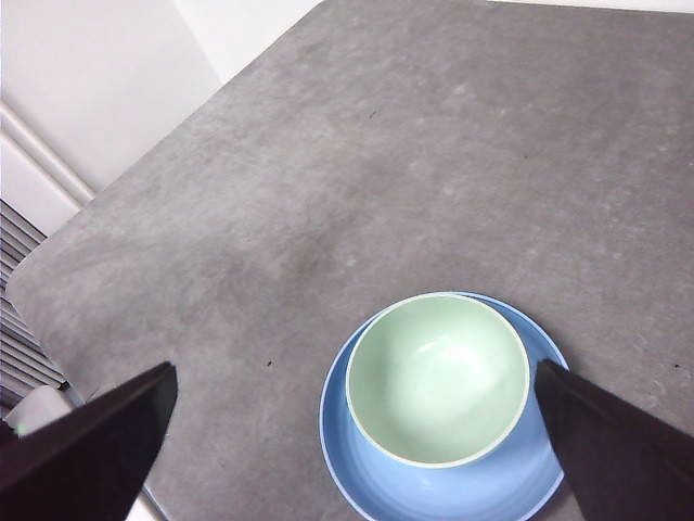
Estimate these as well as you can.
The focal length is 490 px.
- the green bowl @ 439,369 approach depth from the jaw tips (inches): 9.7
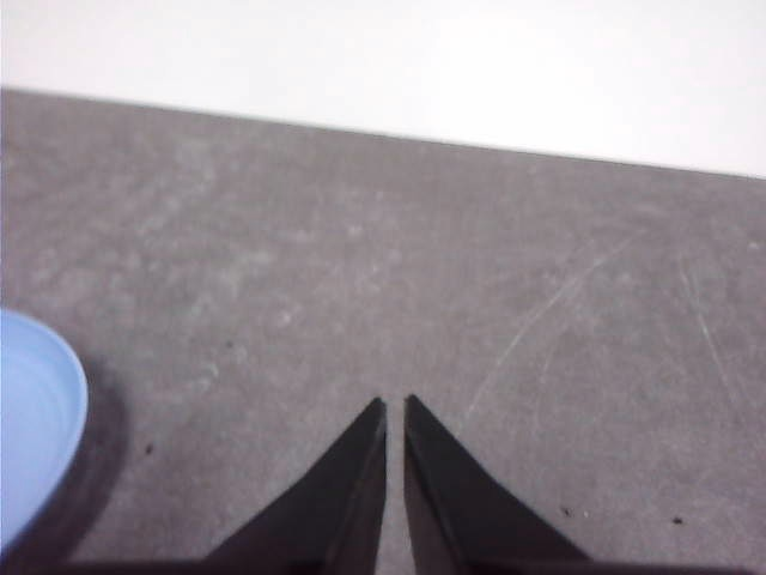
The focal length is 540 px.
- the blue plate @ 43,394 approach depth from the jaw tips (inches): 5.0
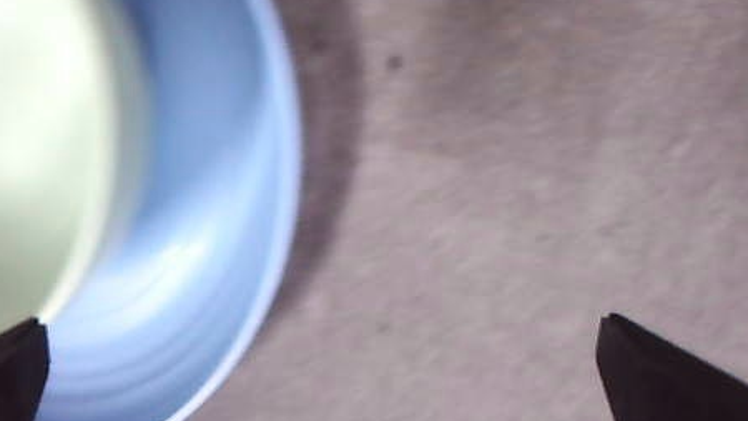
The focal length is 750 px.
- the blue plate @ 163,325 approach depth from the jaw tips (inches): 4.0
